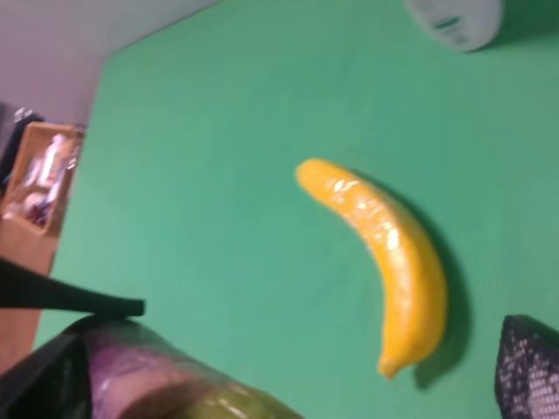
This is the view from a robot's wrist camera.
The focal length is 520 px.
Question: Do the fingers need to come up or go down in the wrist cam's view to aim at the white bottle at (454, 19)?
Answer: Up.

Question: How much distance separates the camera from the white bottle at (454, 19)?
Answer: ~0.354 m.

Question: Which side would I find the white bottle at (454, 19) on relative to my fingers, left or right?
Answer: Right.

